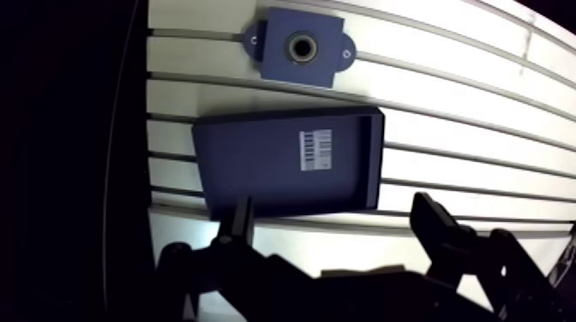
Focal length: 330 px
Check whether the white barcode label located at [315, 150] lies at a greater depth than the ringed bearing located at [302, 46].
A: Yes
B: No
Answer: A: Yes
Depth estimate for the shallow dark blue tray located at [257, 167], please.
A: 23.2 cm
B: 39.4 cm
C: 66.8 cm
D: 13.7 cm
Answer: B: 39.4 cm
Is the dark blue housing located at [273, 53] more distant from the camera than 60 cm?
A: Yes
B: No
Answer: B: No
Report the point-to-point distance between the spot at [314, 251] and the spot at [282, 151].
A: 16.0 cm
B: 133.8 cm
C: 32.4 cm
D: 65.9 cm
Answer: A: 16.0 cm
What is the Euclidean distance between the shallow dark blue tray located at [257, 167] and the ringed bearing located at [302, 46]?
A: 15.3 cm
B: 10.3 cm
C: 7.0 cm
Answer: A: 15.3 cm
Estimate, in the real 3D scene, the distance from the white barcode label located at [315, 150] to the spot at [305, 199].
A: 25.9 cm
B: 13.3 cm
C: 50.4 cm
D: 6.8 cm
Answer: D: 6.8 cm
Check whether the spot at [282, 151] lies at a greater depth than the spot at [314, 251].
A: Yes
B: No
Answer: B: No
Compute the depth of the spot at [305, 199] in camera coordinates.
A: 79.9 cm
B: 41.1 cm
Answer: B: 41.1 cm
